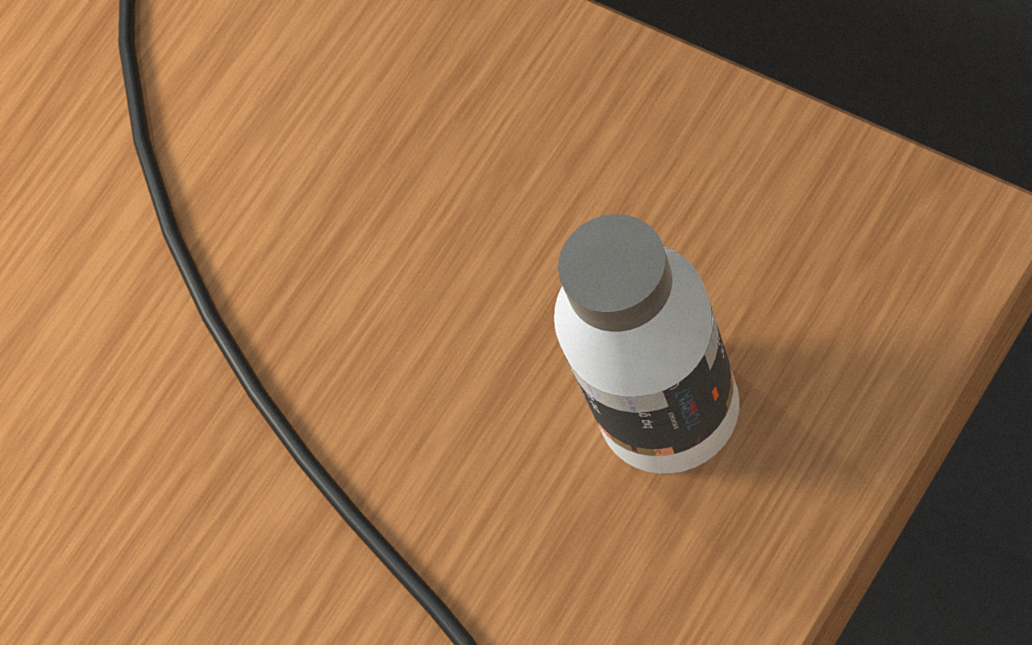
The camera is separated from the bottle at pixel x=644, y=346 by 65.5 centimeters.
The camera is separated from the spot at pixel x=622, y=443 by 71.3 centimeters.
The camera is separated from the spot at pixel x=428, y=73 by 80.7 centimeters.
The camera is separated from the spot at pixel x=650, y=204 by 76.7 centimeters.
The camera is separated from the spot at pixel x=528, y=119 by 79.1 centimeters.
